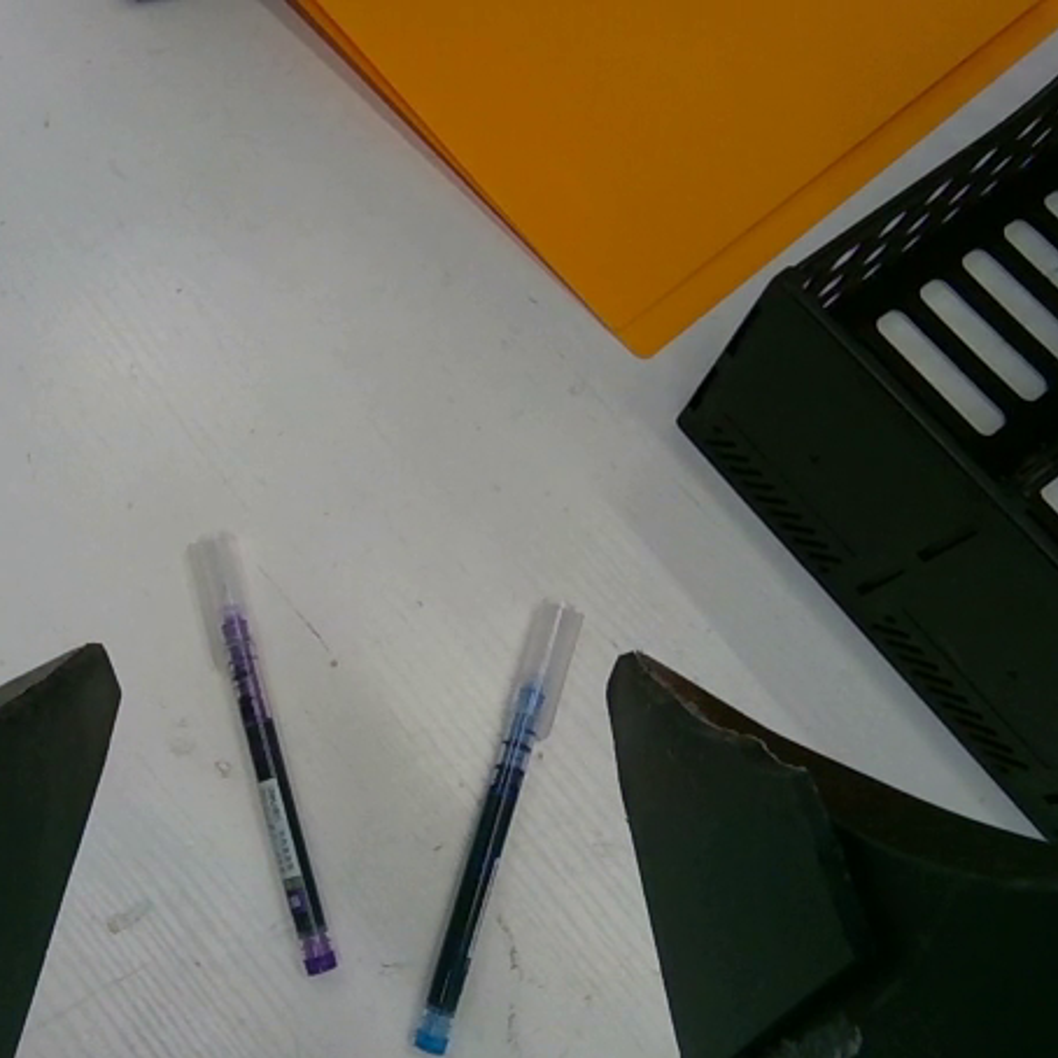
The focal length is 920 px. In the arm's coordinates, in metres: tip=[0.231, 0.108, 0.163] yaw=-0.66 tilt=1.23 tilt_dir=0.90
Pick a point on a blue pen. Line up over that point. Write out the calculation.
Blue pen: at (555, 623)
Where the gripper would land: (361, 781)
Error right in the image ~ 0.063 m
Error up in the image ~ 0.053 m
Image right, in the arm's axes = (cos(yaw), sin(yaw)) = (cos(-0.66), sin(-0.66)) = (0.790, -0.613)
Image up, in the arm's axes = (-sin(yaw), cos(yaw)) = (0.613, 0.790)
Move = error right * image right + error up * image up = 0.063 * (0.790, -0.613) + 0.053 * (0.613, 0.790) = (0.082, 0.003) m
Target = tip + move = (0.231, 0.108) + (0.082, 0.003) = (0.313, 0.111) m
Distance to move = sqrt(0.082**2 + 0.003**2) = 0.082 m
Lined up already (within 0.02 m)? 0.082 >= 0.02, so no
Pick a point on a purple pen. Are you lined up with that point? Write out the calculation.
Purple pen: at (215, 553)
Where the gripper would land: (361, 781)
Error right in the image ~ -0.052 m
Error up in the image ~ 0.075 m
Image right, in the arm's axes = (cos(yaw), sin(yaw)) = (cos(-0.66), sin(-0.66)) = (0.790, -0.613)
Image up, in the arm's axes = (-sin(yaw), cos(yaw)) = (0.613, 0.790)
Move = error right * image right + error up * image up = -0.052 * (0.790, -0.613) + 0.075 * (0.613, 0.790) = (0.005, 0.091) m
Target = tip + move = (0.231, 0.108) + (0.005, 0.091) = (0.236, 0.199) m
Distance to move = sqrt(0.005**2 + 0.091**2) = 0.091 m
Lined up (within 0.02 m)? 0.091 >= 0.02, so no
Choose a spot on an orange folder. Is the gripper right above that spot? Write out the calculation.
Orange folder: at (660, 140)
Where the gripper would land: (361, 781)
Error right in the image ~ 0.112 m
Error up in the image ~ 0.250 m
Image right, in the arm's axes = (cos(yaw), sin(yaw)) = (cos(-0.66), sin(-0.66)) = (0.790, -0.613)
Image up, in the arm's axes = (-sin(yaw), cos(yaw)) = (0.613, 0.790)
Move = error right * image right + error up * image up = 0.112 * (0.790, -0.613) + 0.250 * (0.613, 0.790) = (0.242, 0.129) m
Target = tip + move = (0.231, 0.108) + (0.242, 0.129) = (0.473, 0.237) m
Distance to move = sqrt(0.242**2 + 0.129**2) = 0.274 m
Lined up (within 0.02 m)? 0.274 >= 0.02, so no
